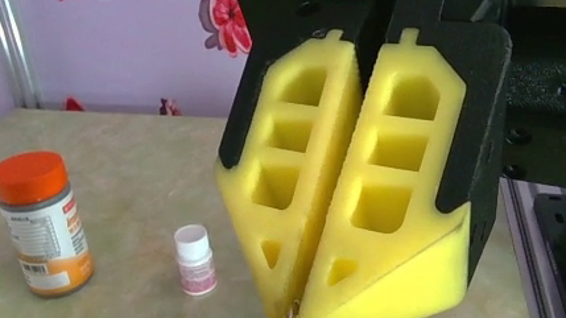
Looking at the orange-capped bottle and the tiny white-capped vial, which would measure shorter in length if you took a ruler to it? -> The tiny white-capped vial.
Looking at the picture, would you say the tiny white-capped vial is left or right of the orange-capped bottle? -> Right.
